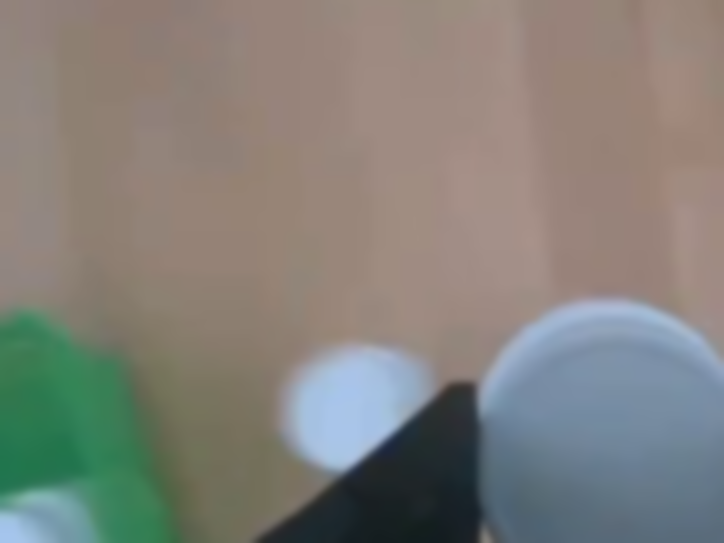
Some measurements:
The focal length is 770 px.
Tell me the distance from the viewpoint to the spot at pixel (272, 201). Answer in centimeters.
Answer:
31.3 cm.
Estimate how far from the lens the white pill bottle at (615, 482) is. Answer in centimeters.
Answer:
8.8 cm.
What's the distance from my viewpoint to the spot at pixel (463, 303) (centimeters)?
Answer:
29.5 cm.
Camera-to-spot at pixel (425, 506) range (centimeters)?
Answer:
7.1 cm.
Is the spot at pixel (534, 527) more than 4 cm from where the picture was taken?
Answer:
Yes.
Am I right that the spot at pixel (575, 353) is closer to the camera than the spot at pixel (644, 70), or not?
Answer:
Yes.
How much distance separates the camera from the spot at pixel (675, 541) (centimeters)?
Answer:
8.6 cm.
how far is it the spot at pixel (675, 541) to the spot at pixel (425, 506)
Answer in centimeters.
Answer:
3.6 cm.
